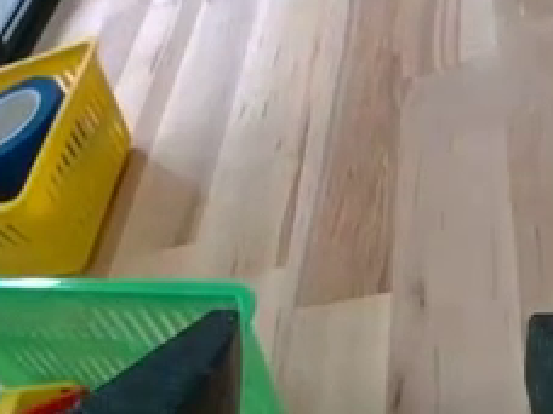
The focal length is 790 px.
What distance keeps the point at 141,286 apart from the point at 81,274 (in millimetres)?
128

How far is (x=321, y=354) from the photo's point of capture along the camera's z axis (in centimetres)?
27.9

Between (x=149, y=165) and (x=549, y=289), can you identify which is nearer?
(x=549, y=289)

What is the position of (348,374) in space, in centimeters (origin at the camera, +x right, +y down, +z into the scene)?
(2.5, 5.7, 26.7)

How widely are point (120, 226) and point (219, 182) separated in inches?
2.13

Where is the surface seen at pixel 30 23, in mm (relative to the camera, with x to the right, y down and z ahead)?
(-181, -136, 592)

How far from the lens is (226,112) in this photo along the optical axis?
16.28 inches

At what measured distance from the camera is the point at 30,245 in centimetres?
34.6

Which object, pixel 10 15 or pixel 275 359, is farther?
pixel 10 15

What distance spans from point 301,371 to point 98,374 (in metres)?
0.080

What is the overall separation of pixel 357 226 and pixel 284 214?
3.9 cm

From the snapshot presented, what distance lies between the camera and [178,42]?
493mm

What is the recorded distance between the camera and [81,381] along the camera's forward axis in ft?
1.015

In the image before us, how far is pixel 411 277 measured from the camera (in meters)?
0.283

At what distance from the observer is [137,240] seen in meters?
0.372

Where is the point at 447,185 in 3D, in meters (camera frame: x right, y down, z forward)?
(0.068, -0.008, 0.307)

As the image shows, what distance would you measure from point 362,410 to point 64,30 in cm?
42.4

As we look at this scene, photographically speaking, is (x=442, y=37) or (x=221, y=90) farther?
(x=221, y=90)

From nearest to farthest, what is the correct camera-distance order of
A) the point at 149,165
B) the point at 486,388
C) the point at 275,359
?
the point at 486,388 → the point at 275,359 → the point at 149,165

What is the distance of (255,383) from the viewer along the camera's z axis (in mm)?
240

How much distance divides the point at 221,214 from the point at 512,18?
16.2cm

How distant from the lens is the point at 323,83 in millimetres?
392

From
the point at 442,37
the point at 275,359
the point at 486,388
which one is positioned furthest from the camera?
the point at 442,37
